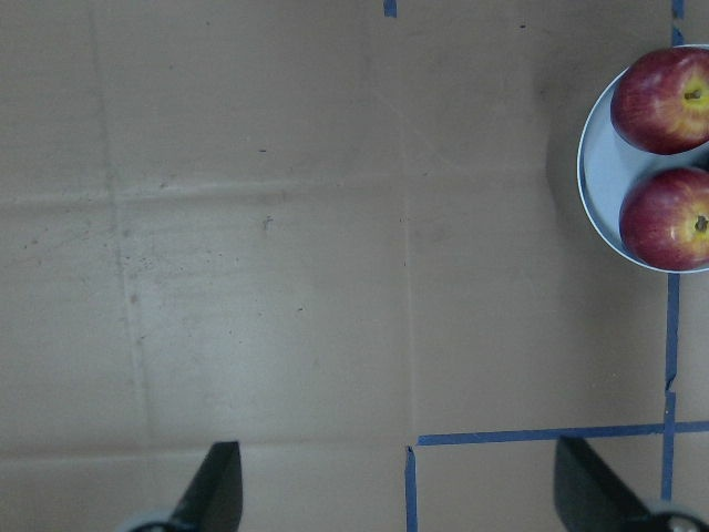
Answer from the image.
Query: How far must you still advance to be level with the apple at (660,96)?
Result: ~0.222 metres.
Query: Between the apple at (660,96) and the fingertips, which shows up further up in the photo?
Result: The apple at (660,96).
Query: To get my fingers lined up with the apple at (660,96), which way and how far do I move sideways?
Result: Right 0.202 metres.
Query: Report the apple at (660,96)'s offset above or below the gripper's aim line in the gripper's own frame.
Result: Up 0.157 metres.
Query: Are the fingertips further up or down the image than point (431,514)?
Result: Up.
